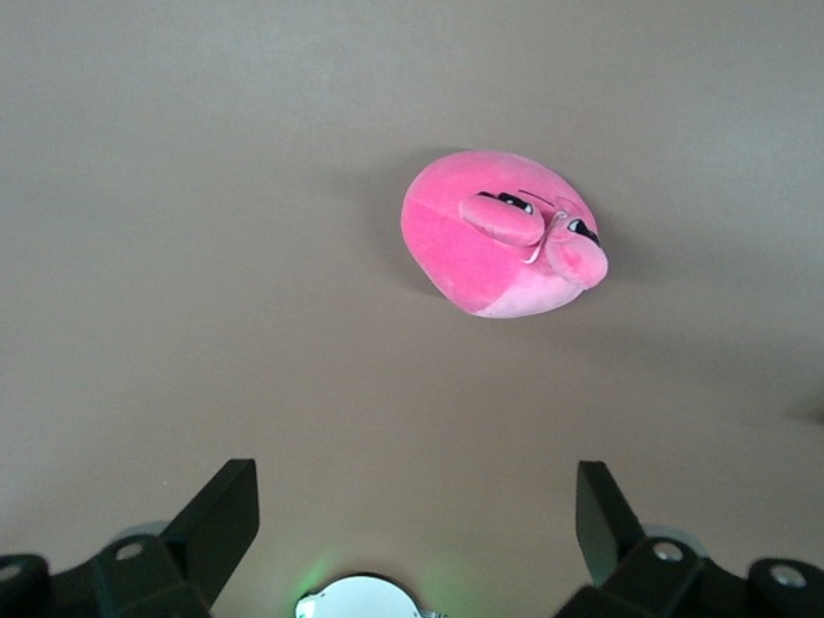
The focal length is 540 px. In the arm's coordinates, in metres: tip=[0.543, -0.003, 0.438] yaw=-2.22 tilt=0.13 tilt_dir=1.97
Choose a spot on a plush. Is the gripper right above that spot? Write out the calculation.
Plush: at (498, 230)
Spot straight below the gripper: (462, 291)
Offset right in the picture ≈ 0.030 m
Offset up in the picture ≈ 0.059 m
Picture right, in the arm's axes = (cos(yaw), sin(yaw)) = (cos(-2.22), sin(-2.22)) = (-0.605, -0.797)
Picture up, in the arm's axes = (-sin(yaw), cos(yaw)) = (0.797, -0.605)
Move = offset right · picture right + offset up · picture up = 0.030 · (-0.605, -0.797) + 0.059 · (0.797, -0.605) = (0.029, -0.060) m
Goal = tip + move = (0.543, -0.003) + (0.029, -0.060) = (0.572, -0.063) m
Length of the move = √(0.029² + (-0.060)²) = 0.067 m
Lined up (within 0.02 m)? 0.067 ≥ 0.02, so no
